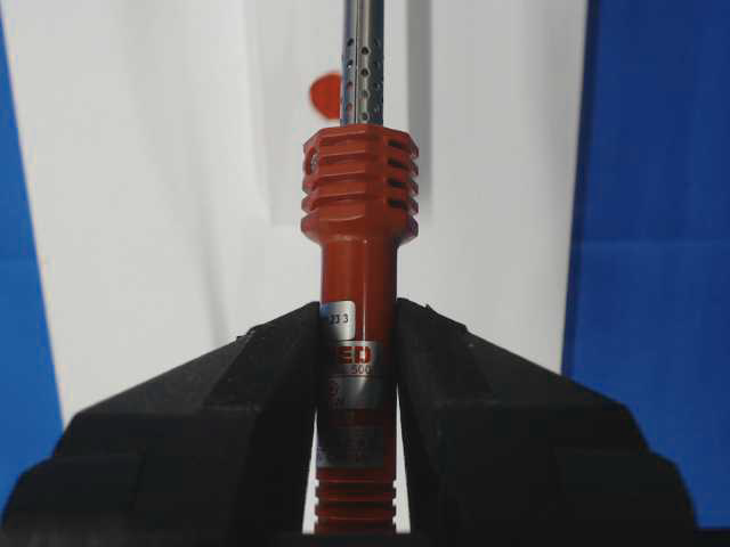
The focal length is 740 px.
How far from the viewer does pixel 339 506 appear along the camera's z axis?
0.475ft

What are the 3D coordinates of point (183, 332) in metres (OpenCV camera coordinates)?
(-0.078, 0.021, 0.325)

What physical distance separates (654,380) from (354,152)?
26.4 cm

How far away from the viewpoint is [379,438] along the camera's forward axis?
0.483 ft

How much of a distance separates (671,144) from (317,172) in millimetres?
230

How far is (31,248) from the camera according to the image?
1.013ft

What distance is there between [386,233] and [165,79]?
17.9 centimetres

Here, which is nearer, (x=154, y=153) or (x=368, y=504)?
(x=368, y=504)

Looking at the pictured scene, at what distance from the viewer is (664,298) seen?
347mm

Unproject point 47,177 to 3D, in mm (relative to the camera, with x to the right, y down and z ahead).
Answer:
(-127, -43, 300)

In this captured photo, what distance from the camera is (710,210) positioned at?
1.106 ft

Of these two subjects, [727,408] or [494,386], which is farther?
[727,408]

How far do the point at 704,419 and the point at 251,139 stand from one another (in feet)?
0.850

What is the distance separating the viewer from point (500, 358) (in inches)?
4.18

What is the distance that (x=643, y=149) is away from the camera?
32.6 centimetres

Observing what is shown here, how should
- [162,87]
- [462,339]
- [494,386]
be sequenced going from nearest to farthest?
[494,386] → [462,339] → [162,87]

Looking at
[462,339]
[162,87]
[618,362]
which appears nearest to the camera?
[462,339]

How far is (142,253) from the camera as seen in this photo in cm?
31.3

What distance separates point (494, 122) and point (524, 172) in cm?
2.6

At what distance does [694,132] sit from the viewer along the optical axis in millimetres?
326

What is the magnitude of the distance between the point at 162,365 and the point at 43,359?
5.1 centimetres

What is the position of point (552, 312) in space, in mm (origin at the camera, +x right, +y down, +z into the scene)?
(88, 13, 341)
